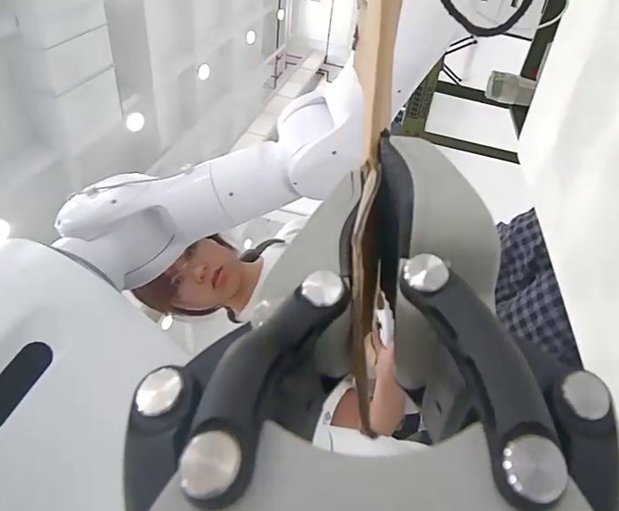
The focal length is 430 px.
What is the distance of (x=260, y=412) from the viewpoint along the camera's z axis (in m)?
0.073

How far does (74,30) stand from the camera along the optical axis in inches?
160.26

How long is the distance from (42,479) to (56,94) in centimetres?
469.8

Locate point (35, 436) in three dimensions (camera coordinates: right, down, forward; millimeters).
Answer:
(-194, 127, 357)

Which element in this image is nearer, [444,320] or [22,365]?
[444,320]

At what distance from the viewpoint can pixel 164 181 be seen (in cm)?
55.5

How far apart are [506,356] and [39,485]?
0.379 metres

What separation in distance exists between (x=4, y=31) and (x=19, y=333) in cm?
460.4

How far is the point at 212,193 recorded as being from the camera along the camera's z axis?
21.14 inches

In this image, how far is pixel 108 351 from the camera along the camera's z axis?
1.347 feet

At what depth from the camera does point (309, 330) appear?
8.3cm

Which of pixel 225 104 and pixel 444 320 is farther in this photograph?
pixel 225 104

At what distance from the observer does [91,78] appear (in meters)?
4.415

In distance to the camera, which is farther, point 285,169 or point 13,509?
point 285,169

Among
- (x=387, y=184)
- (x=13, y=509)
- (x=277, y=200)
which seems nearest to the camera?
(x=387, y=184)

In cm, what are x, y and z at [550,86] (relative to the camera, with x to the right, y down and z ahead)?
(31.6, -22.0, 49.3)

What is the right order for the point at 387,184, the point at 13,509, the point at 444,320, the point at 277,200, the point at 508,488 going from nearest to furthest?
the point at 508,488, the point at 444,320, the point at 387,184, the point at 13,509, the point at 277,200

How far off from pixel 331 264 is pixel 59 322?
371 millimetres

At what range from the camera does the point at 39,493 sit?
34.6cm

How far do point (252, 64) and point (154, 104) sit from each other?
2086 mm

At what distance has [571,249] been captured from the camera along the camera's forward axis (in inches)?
15.56

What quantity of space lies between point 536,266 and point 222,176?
1.543 feet

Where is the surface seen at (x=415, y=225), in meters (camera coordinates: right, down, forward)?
(0.024, -0.006, 0.098)
